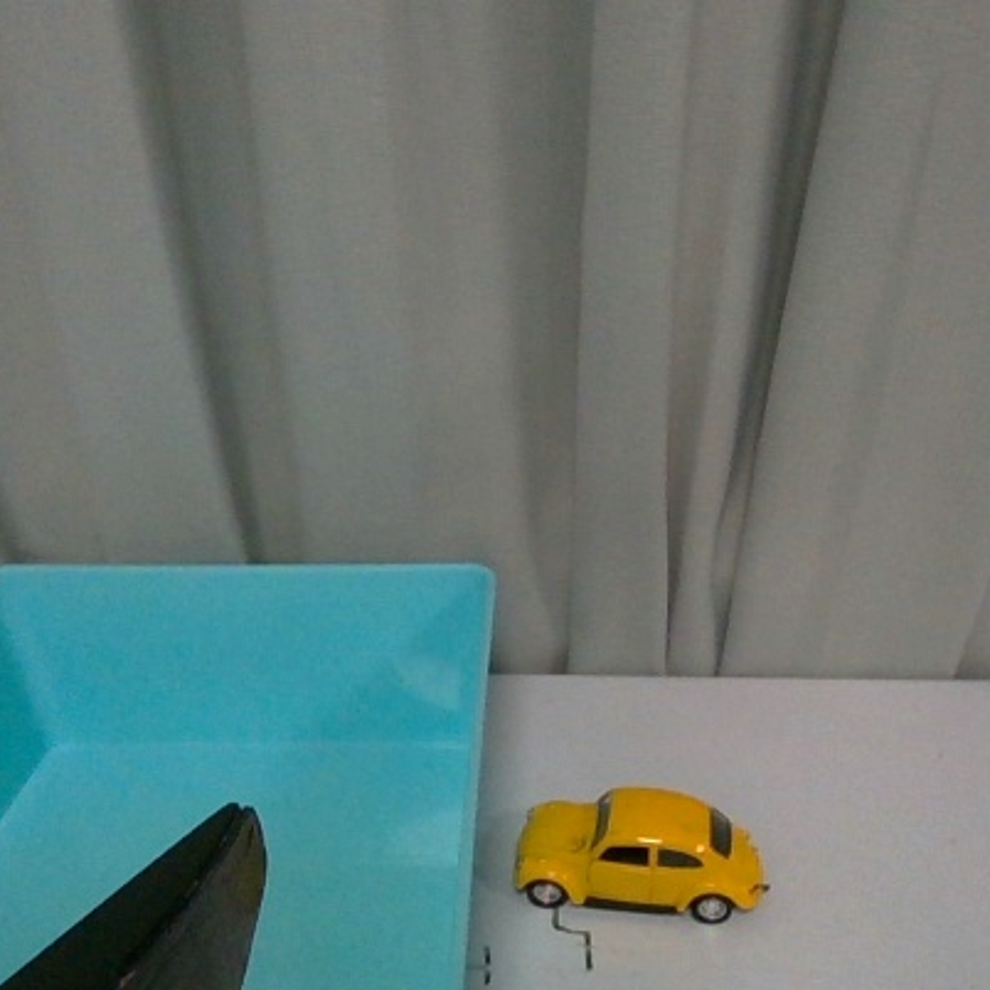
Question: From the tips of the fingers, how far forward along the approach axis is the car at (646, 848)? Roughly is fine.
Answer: Approximately 21 centimetres.

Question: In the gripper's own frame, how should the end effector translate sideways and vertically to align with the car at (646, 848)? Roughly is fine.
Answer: 3 centimetres to the right, then 21 centimetres down.

